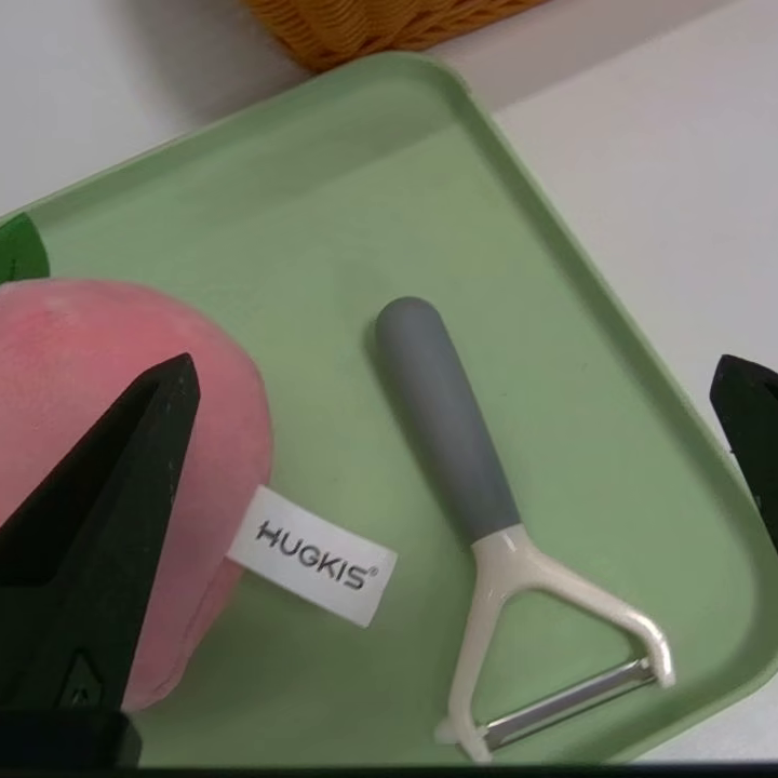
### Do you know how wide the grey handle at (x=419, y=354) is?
About 2.2 centimetres.

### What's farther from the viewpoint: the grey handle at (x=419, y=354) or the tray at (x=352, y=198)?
The tray.

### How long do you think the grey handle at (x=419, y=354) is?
About 8.3 centimetres.

